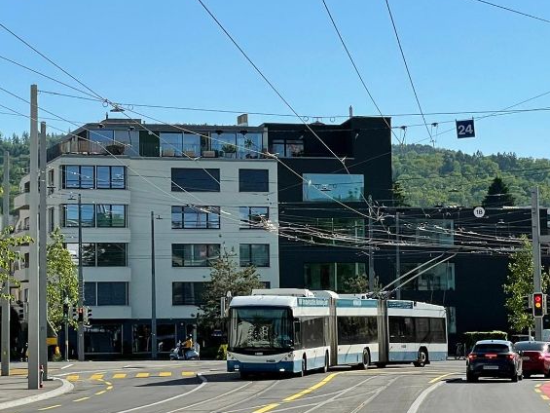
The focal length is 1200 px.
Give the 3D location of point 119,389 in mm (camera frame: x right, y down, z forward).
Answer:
(-5200, 6097, 40384)

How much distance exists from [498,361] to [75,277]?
42565 mm

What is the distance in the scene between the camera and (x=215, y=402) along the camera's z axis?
31121 millimetres

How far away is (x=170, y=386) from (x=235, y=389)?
3.89 m

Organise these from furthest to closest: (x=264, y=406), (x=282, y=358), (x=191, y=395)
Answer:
(x=282, y=358), (x=191, y=395), (x=264, y=406)

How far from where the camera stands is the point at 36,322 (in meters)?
39.9

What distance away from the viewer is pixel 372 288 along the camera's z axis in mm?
75089

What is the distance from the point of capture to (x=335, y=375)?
4598cm

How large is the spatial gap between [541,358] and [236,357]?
36.6ft

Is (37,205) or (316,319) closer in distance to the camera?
(37,205)

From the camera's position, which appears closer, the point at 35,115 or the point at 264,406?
the point at 264,406

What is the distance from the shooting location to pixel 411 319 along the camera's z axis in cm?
5813

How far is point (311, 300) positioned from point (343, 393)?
528 inches

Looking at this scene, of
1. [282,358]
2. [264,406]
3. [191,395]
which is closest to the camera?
[264,406]

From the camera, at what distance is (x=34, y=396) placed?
36533 millimetres

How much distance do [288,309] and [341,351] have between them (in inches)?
299

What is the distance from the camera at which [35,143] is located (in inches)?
1543

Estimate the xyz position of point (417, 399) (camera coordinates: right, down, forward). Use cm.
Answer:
(352, 479, 2973)

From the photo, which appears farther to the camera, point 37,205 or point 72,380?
point 72,380

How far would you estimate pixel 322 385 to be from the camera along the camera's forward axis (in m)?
38.4

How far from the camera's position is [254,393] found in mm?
35302

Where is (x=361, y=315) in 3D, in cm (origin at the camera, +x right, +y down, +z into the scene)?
(380, 476, 5264)

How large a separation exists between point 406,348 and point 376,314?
4264 millimetres
